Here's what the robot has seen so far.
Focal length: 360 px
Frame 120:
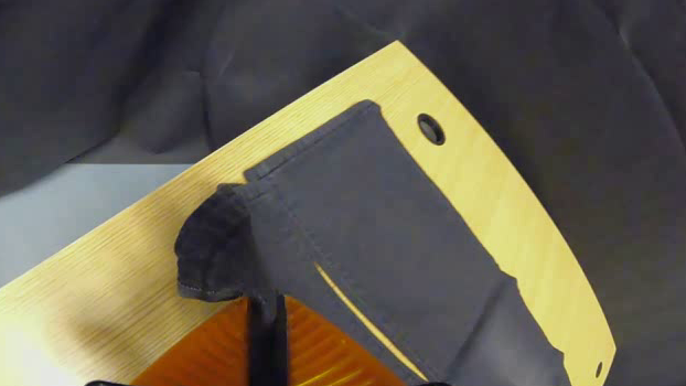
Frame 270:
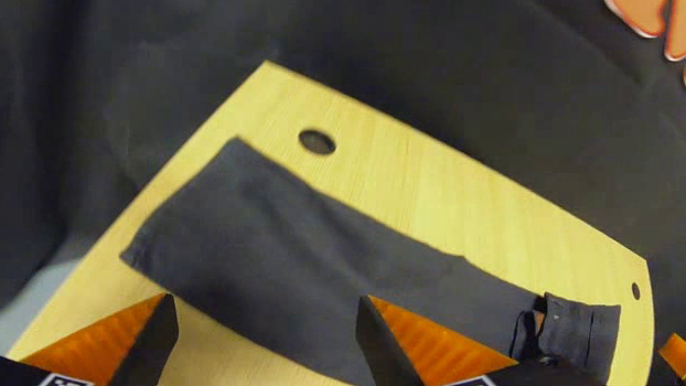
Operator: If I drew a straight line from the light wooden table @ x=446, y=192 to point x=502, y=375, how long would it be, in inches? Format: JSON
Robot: {"result_in": 18.3}
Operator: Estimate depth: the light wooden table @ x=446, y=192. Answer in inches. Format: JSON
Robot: {"result_in": 20.9}
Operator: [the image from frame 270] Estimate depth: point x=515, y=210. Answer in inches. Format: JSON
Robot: {"result_in": 22.4}
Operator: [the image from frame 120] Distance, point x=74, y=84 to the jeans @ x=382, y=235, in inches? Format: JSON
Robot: {"result_in": 24.8}
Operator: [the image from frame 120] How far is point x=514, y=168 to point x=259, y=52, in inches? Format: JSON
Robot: {"result_in": 22.8}
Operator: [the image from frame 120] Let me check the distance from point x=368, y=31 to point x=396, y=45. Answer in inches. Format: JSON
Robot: {"result_in": 4.0}
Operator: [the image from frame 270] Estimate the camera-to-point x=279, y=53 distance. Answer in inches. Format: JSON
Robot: {"result_in": 19.6}
